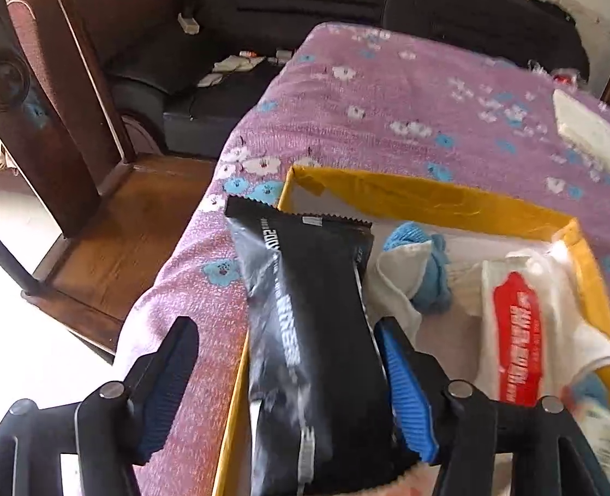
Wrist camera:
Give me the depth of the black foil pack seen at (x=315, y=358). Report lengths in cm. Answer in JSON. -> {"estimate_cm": 9.9}
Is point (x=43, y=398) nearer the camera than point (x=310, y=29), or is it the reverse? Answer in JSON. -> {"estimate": "point (x=43, y=398)"}
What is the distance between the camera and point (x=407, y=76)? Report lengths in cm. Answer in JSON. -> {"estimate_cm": 40.4}
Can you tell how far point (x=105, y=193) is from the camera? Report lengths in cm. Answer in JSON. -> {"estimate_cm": 61.7}
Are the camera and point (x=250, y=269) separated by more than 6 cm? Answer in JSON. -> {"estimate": true}
